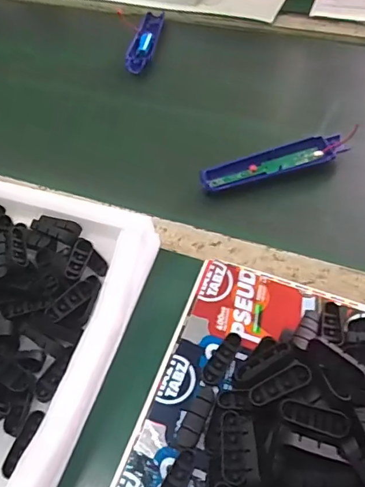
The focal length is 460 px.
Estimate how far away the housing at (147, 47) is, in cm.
70.4
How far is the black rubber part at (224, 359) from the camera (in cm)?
38.0
